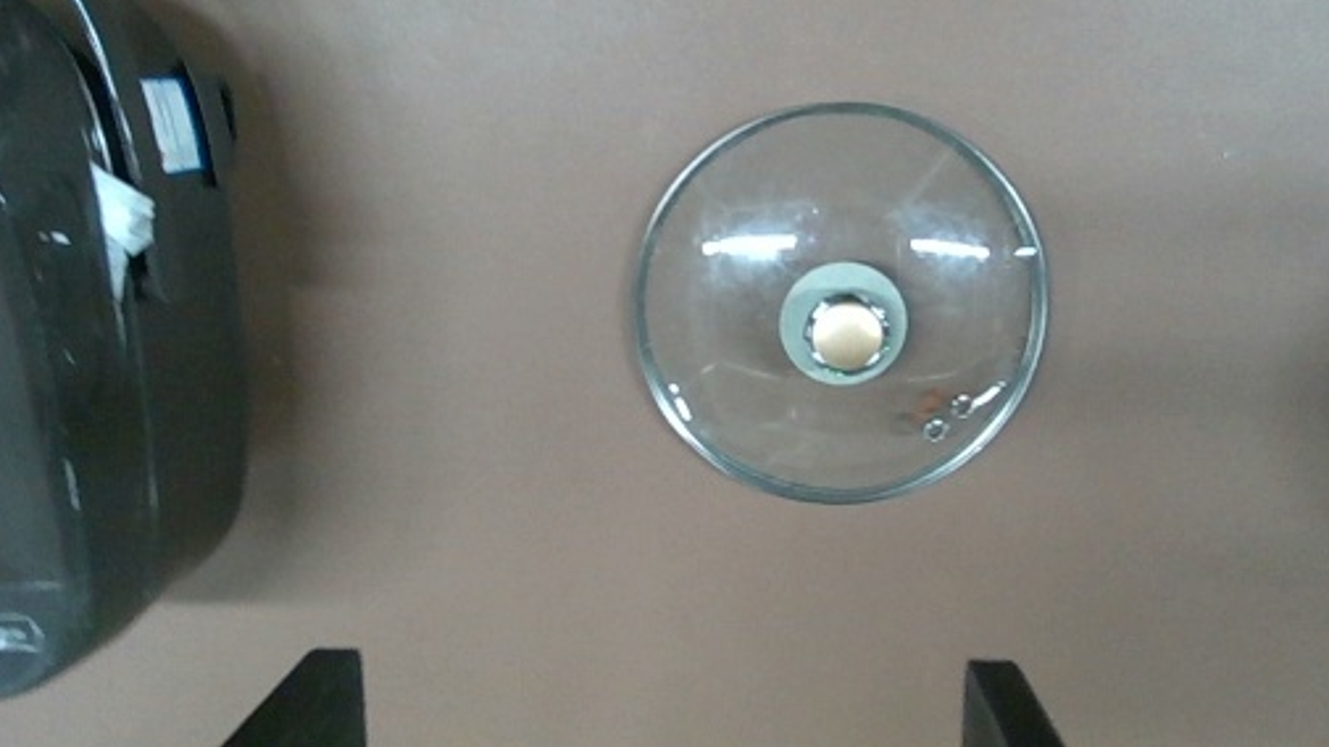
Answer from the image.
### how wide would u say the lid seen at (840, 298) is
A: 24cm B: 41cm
A

